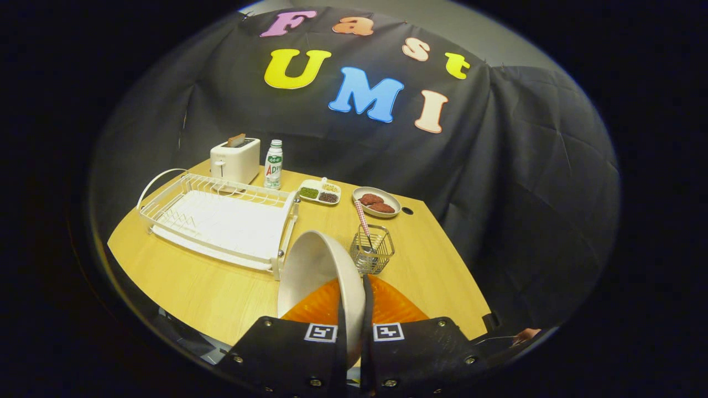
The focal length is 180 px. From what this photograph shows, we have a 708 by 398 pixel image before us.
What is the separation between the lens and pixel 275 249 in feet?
0.842

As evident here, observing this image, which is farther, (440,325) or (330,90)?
(330,90)

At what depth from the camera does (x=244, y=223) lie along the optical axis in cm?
38.9

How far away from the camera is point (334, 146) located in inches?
33.71

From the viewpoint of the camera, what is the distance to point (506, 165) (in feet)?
2.293

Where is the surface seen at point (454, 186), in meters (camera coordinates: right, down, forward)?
(0.596, -0.144, 1.002)

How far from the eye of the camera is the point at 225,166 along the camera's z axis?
1.393 feet

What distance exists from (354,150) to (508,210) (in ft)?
2.889

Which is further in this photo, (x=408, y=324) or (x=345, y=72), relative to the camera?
(x=345, y=72)

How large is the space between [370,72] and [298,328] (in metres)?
1.019

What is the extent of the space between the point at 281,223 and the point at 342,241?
210 millimetres

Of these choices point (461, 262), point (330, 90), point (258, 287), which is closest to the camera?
point (258, 287)

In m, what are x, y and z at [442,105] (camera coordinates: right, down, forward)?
(0.470, -0.643, 0.778)

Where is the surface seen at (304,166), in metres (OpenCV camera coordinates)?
(-0.276, -0.235, 0.888)

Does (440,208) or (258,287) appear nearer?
(258,287)

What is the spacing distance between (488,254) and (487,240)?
0.087 metres

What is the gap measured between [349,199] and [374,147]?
15.24 inches

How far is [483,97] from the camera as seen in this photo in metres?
0.709

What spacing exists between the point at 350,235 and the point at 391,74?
0.903 metres

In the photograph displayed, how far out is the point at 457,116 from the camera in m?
0.806

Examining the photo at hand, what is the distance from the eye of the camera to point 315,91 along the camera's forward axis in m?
0.678

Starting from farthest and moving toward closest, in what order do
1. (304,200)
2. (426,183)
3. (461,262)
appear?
(426,183) > (304,200) > (461,262)

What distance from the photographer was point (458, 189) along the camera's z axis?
3.207 feet
